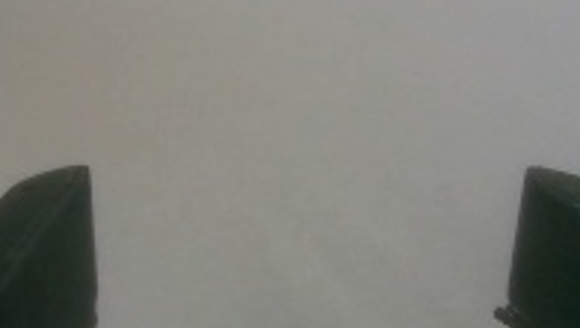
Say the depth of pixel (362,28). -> about 270 mm
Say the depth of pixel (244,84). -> about 249 mm
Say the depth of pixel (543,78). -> about 250 mm
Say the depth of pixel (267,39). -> about 266 mm
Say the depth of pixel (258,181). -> about 218 mm
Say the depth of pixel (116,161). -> about 224 mm
